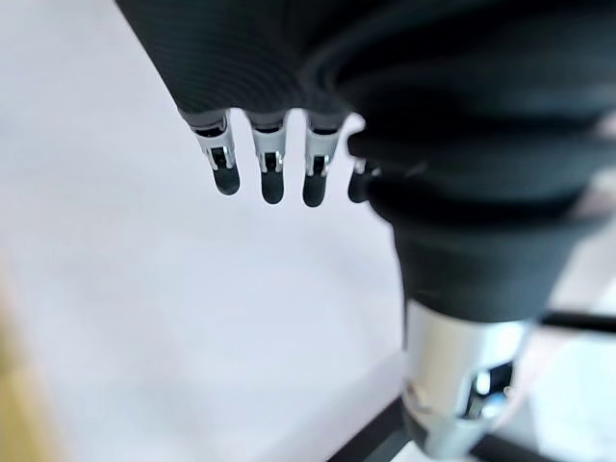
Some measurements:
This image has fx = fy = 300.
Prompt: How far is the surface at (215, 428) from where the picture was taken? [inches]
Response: About 7 inches.

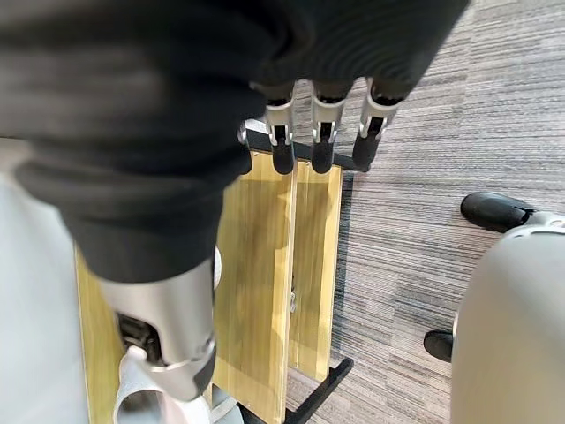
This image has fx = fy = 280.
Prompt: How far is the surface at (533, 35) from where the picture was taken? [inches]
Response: About 18 inches.

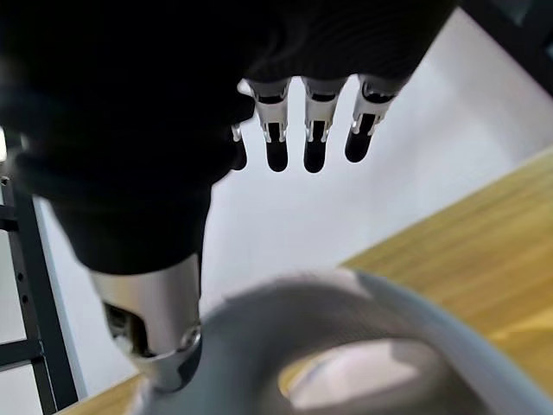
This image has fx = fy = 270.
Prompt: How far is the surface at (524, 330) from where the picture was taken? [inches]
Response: About 5 inches.

